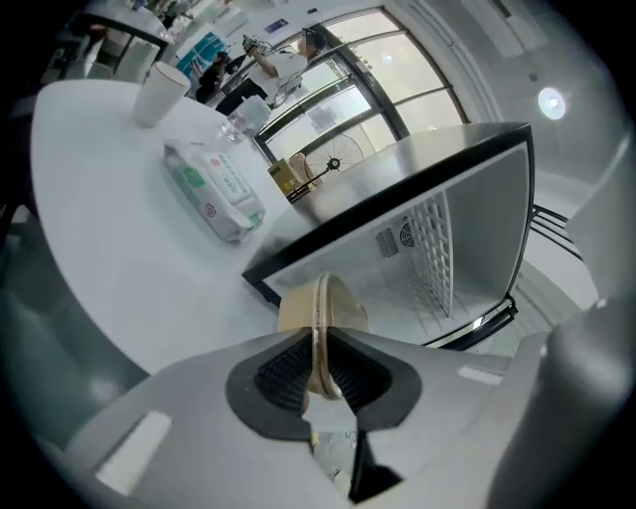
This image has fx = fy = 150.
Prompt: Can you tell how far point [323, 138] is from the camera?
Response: 2.416 meters

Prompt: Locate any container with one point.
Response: [323, 309]

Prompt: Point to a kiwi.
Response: not found

